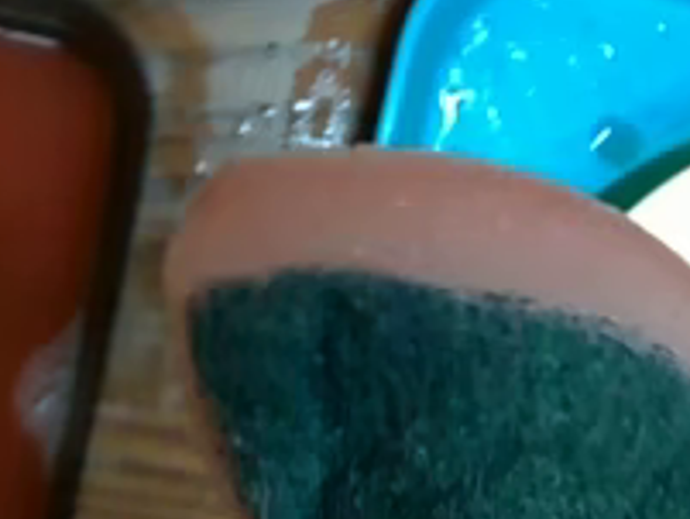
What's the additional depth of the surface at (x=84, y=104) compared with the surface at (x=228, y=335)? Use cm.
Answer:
approximately 16.9cm
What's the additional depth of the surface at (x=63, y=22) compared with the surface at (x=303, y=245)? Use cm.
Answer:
approximately 17.0cm
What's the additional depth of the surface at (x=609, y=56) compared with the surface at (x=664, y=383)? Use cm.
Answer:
approximately 19.0cm
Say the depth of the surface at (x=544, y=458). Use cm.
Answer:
approximately 8.4cm
